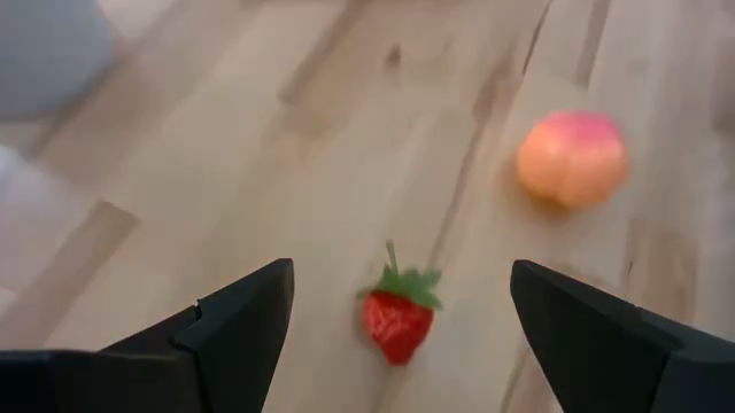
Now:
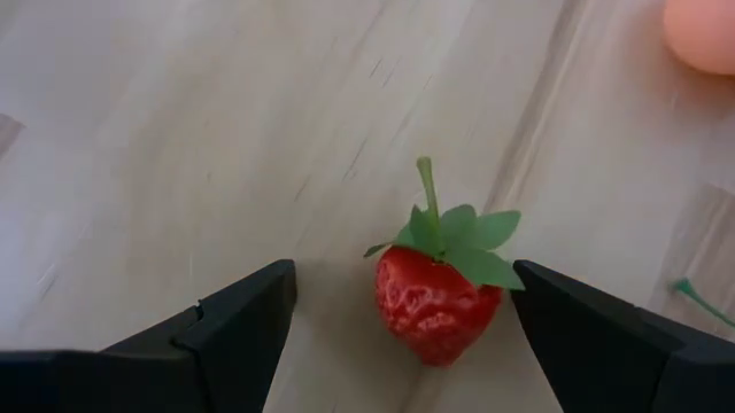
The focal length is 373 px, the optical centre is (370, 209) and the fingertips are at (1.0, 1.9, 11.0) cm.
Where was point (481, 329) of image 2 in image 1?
[424, 333]
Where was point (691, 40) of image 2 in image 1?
[530, 177]
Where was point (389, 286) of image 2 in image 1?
[372, 310]
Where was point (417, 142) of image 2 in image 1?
[385, 232]
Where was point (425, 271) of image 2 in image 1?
[391, 302]
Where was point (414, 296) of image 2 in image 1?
[385, 314]
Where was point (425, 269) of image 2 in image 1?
[391, 300]
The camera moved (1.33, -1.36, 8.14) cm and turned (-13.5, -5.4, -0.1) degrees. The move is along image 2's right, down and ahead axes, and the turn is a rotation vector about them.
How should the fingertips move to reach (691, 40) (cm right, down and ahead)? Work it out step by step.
Match in image 1: (530, 177)
Lens distortion: small
Without the rotation = (530, 177) rotated by (13.5, 5.4, 0.1) degrees = (583, 81)
Shift in x = 583 - 691 = -108 px
Pixels from centre = 583 - 370 = 213 px
Depth = (focal length × move right - pixels from centre × move ahead) / shift = (373 × 1.33 - 213 × 8.14) / (-108) = (496.09 - 1733.82) / (-108) = -1237.73 / (-108) = 11.5 cm
Right of the camera = (x - centre x) × depth / focal length = (691 - 370) × 11.5 / 373 = 9.9 cm
Down from the camera = (y - centre y) × depth / focal length = (40 - 209) × 11.5 / 373 = -5.2 cm
From the fingertips = (right, down, depth) - fingertips = (9.9, -5.2, 11.5) - (1.0, 1.9, 11.0) = (8.9, -7.1, 0.5) cm
Between the fingers? no
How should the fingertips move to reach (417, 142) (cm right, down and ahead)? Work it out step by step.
Match in image 1: (385, 232)
Lens distortion: small
Without the rotation = (385, 232) rotated by (13.5, 5.4, 0.1) degrees = (421, 143)
Shift in x = 421 - 417 = 4 px, too small to triangulate
Depth ≈ 13.8 cm
Right of the camera = (x - centre x) × depth / focal length = (417 - 370) × 13.8 / 373 = 1.7 cm
Down from the camera = (y - centre y) × depth / focal length = (142 - 209) × 13.8 / 373 = -2.5 cm
From the fingertips = (right, down, depth) - fingertips = (1.7, -2.5, 13.8) - (1.0, 1.9, 11.0) = (0.7, -4.4, 2.8) cm
Between the fingers? no
